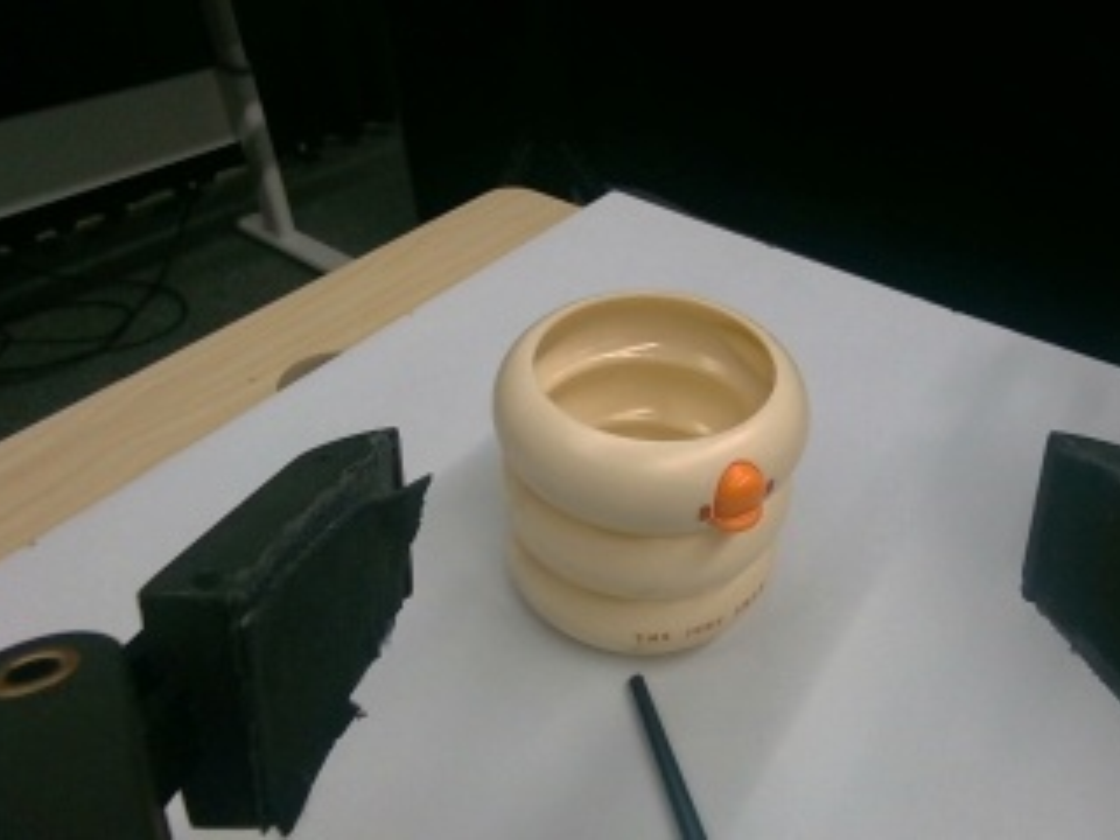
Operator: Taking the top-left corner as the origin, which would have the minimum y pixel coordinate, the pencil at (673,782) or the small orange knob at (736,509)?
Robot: The small orange knob.
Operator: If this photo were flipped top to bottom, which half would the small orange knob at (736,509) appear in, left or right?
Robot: Right.
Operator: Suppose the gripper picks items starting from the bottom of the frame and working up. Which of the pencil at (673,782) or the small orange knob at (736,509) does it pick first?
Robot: The pencil.
